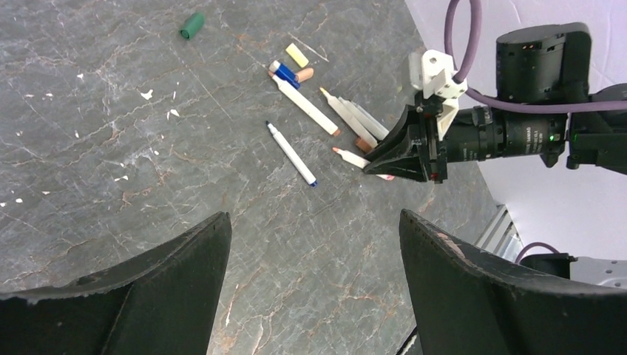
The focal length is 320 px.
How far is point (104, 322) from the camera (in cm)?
6.0
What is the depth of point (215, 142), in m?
0.30
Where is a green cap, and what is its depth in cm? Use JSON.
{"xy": [194, 22], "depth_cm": 31.0}
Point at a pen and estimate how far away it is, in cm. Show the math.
Pixel: (277, 136)
Opposite edges: (266, 121), (315, 185)
Size in pixels = sqrt((315 - 266)**2 + (185 - 121)**2) = 81 px
Actual size ~ 8.8 cm
Depth = focal length * actual size / size in pixels = 320 * 8.8 / 81 = 34.8 cm
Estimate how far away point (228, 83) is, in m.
0.33
